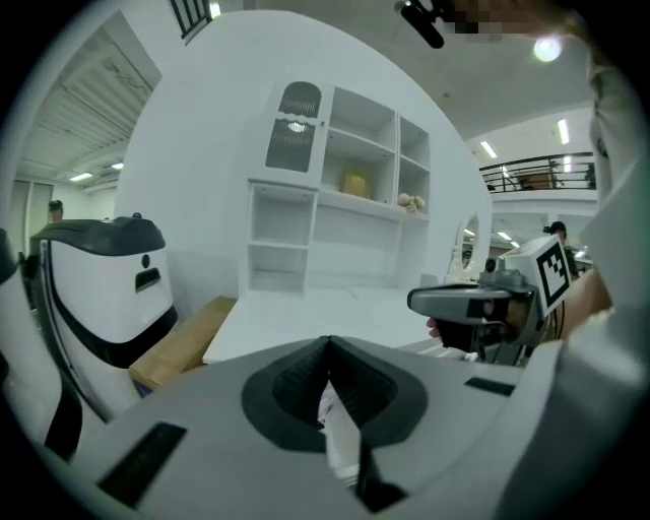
Compare the depth of the surface at (206, 306) and the surface at (463, 197); which is closer to the camera? Answer in a sentence.
=> Looking at the surface at (206, 306) and the surface at (463, 197), the camera sits closer to the surface at (206, 306).
The surface at (299, 327) or the surface at (217, 158): which one is farther away from the camera? Answer in a sentence.
=> As for the surface at (299, 327) and the surface at (217, 158), the farther away is the surface at (217, 158).
Find the depth of the surface at (237, 212). I need it in inches. Round it. Answer in a sentence.
=> Measured from the camera, the surface at (237, 212) is 30 in away.
Give the depth of the surface at (349, 129) relative to the camera. I need it in inches. Round it. Answer in a sentence.
=> Looking through the camera, the surface at (349, 129) is about 33 in away.
